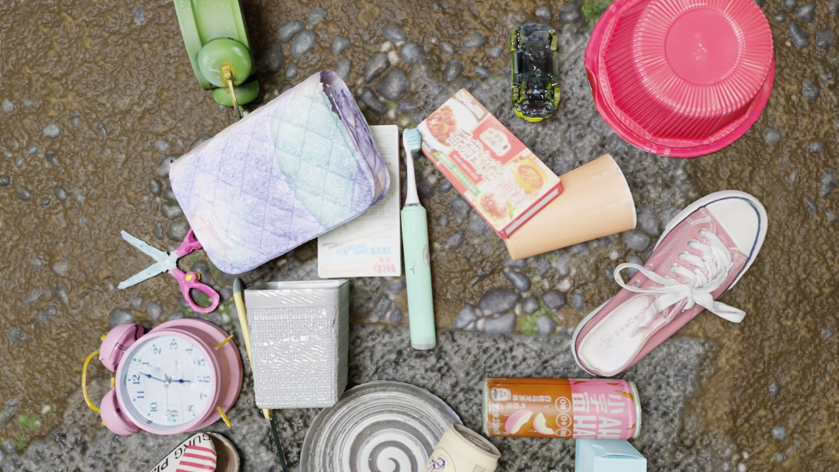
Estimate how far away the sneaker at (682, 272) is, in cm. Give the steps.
Edges: (583, 369), (765, 210)
Actual span across the view ≈ 23.4 cm
Apparent span = √((765 - 583)² + (369 - 210)²) = 242 px
Focal length ≈ 600 px
Depth = focal length · actual span / apparent span = 600 · 23.4 / 242 = 58.0 cm
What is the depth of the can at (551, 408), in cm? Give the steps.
Edges: (482, 406), (640, 410)
Actual span across the view ≈ 15.6 cm
Apparent span = √((640 - 482)² + (410 - 406)²) = 158 px
Depth = focal length · actual span / apparent span = 600 · 15.6 / 158 = 59.2 cm
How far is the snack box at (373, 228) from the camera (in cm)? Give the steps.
Edges: (372, 125), (372, 276)
Actual span across the view ≈ 15.7 cm
Apparent span = 276 - 125 = 151 px
Depth = focal length · actual span / apparent span = 600 · 15.7 / 151 = 62.4 cm
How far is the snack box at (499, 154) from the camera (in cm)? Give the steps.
Edges: (438, 107), (535, 213)
Actual span across the view ≈ 14.1 cm
Apparent span = √((535 - 438)² + (213 - 107)²) = 144 px
Depth = focal length · actual span / apparent span = 600 · 14.1 / 144 = 58.8 cm
